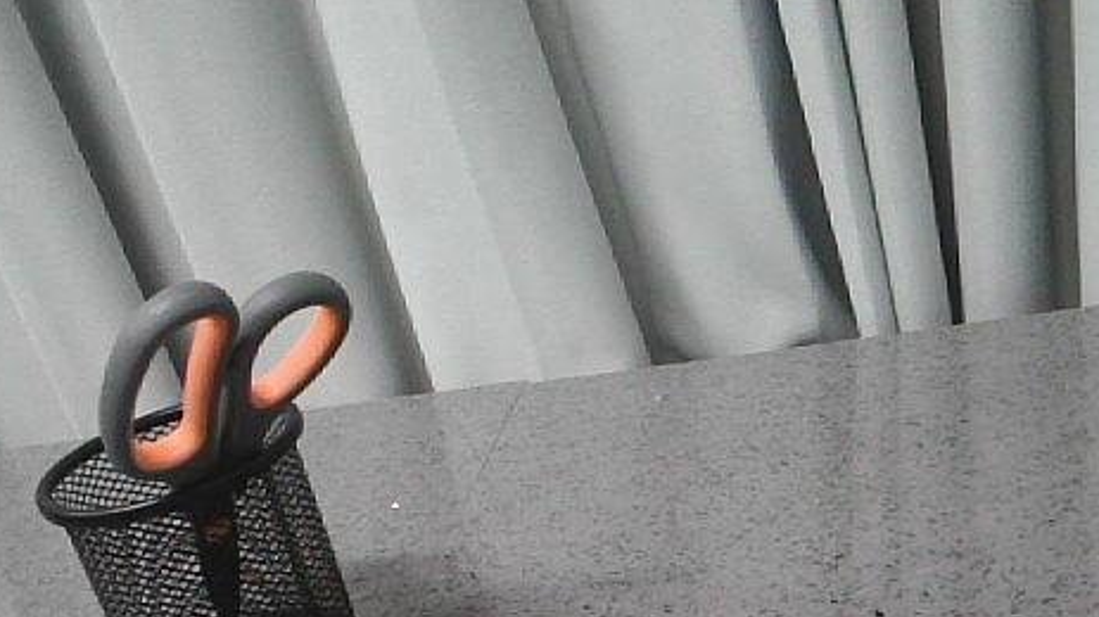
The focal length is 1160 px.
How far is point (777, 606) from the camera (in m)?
0.41
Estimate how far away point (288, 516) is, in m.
0.39
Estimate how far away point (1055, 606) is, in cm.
37.6
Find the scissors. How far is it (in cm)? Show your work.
Position in the image: (229, 406)
Edge pixels: (123, 473), (278, 278)
Size in the image = √((278 - 123)² + (473 - 278)²) = 249 px
Physical size ≈ 7.4 cm
Depth = focal length · physical size / size in the image = 1160 · 7.4 / 249 = 34.5 cm
